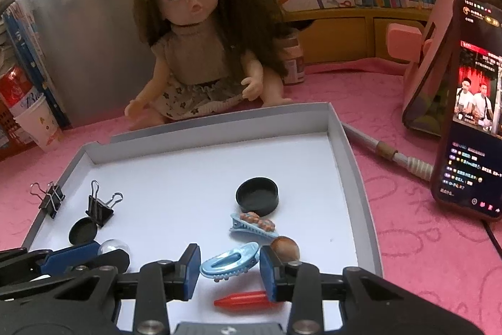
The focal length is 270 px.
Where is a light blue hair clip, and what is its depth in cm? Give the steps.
Location: (229, 263)
Endpoints: (226, 251), (237, 275)
Size in pixels = √((237 - 226)² + (275 - 251)²) = 26 px
Physical size ≈ 1.5 cm
Distance from the camera = focal length · physical size / size in pixels = 270 · 1.5 / 26 = 15.6 cm
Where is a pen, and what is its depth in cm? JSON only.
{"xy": [390, 154], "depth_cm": 19.5}
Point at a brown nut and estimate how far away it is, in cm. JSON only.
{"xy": [286, 247], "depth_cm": 16.3}
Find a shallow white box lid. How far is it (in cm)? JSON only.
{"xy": [336, 137], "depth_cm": 21.9}
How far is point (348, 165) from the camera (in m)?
0.186
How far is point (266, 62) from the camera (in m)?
0.292
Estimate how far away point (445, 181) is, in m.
0.150
